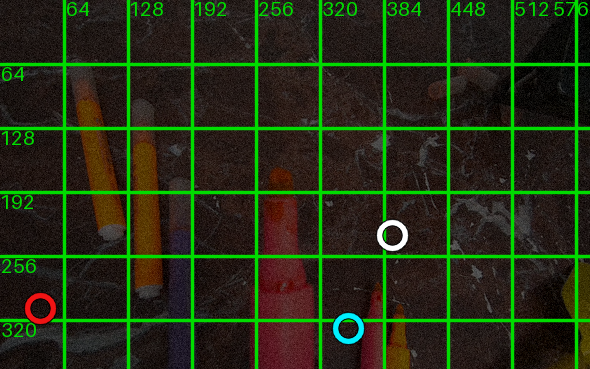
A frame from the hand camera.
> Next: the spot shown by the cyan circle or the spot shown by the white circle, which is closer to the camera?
The spot shown by the cyan circle
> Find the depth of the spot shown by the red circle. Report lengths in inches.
About 6.2 in
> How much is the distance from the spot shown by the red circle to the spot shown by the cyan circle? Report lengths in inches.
About 7.5 in
